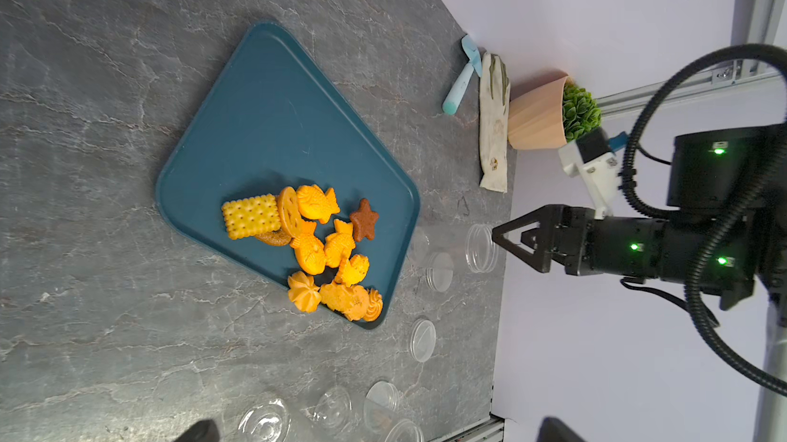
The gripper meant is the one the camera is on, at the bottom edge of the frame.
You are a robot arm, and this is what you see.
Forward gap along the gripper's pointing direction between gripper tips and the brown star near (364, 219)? About 314 mm
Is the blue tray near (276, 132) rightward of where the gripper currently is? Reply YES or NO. NO
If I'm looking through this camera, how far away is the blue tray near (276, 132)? About 327 mm
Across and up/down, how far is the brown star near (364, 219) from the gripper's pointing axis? Left by 6 mm, down by 52 mm
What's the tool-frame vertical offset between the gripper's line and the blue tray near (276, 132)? Up by 47 mm
